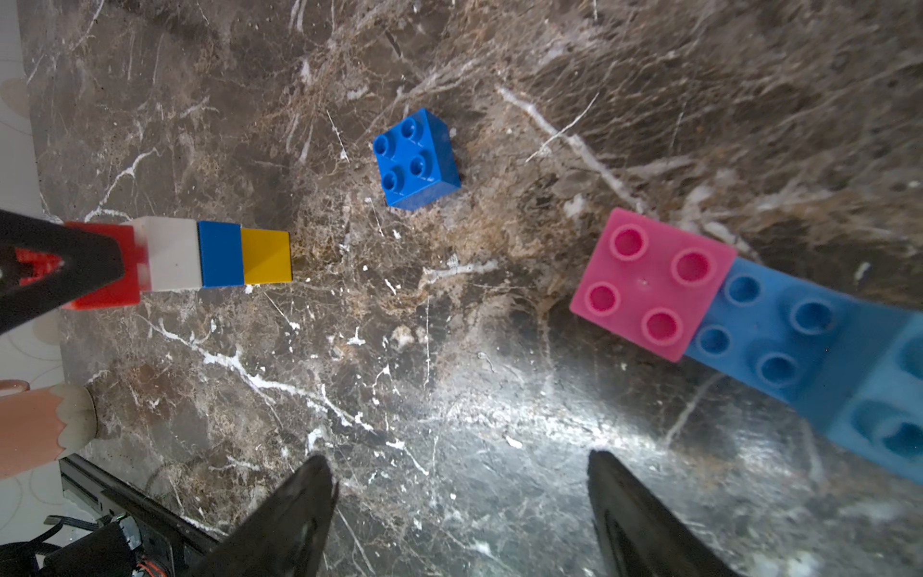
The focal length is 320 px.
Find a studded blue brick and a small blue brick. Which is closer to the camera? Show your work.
Studded blue brick: at (418, 169), depth ≈ 14.4 cm
Small blue brick: at (219, 235), depth ≈ 17.0 cm
Comparison: 14.4 < 17.0
Closer: studded blue brick
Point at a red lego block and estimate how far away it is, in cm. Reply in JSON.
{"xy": [658, 269], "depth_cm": 8.9}
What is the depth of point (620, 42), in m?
0.123
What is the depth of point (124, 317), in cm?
36.1
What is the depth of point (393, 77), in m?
0.171
